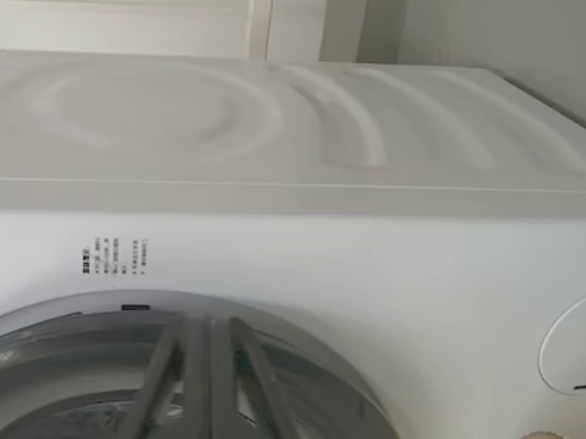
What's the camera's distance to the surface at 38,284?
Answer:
459 mm
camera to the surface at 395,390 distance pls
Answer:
563 mm
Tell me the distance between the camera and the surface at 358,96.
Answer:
699 mm
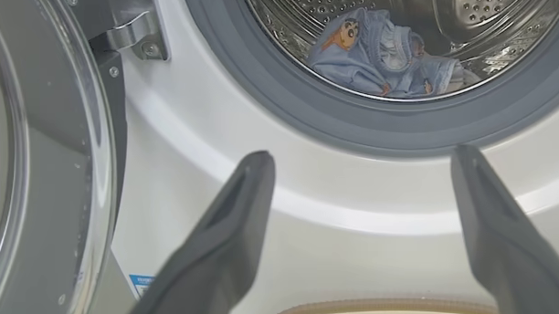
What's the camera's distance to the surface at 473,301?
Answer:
434 mm
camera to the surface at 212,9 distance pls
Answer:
321 mm
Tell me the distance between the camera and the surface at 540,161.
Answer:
344 mm
